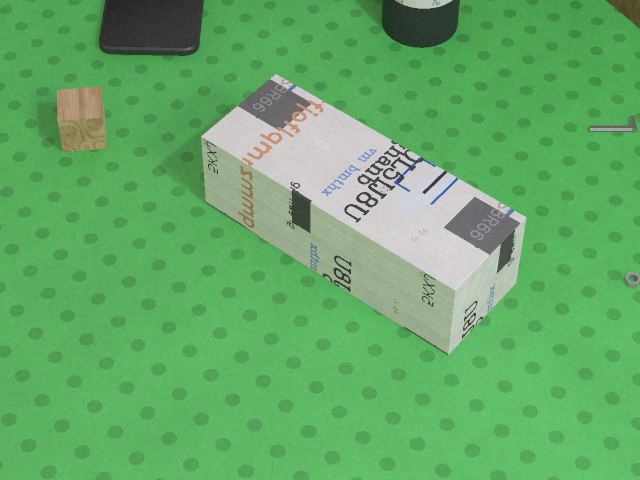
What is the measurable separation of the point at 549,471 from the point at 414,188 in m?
0.203

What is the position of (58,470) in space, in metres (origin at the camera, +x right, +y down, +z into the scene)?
(-0.161, 0.142, 0.983)

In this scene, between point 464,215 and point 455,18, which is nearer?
point 464,215

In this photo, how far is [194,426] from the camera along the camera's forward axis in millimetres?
1005

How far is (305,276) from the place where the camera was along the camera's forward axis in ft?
3.558

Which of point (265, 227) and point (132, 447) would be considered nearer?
point (132, 447)

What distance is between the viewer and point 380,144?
3.509ft

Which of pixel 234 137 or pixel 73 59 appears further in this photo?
pixel 73 59

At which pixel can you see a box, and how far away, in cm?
(363, 211), 103.1 cm

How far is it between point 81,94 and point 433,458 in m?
0.378

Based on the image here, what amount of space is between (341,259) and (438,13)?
25.3cm

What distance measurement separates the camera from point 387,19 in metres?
1.232

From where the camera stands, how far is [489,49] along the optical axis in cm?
123.2

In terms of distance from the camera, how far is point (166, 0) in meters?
1.255

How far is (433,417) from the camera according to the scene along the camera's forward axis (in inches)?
39.77

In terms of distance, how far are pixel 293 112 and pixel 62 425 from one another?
10.38 inches

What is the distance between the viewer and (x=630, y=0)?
1243 millimetres

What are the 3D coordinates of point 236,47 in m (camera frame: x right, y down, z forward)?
(-0.065, -0.149, 1.232)
